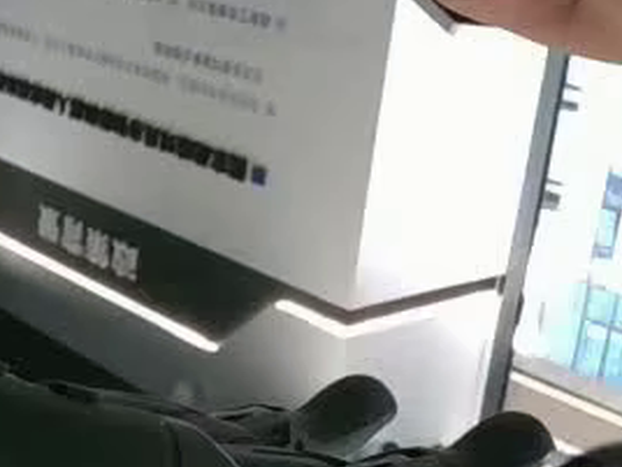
Query: From this vantage point, how far off is the spot at pixel (391, 247)?
Result: 3.53m.
Query: Give the 3D distance separating the spot at pixel (240, 219) and the spot at pixel (251, 184).
Result: 0.15m.
Query: Depth estimate for the spot at pixel (421, 70), please.
Result: 3.36m.
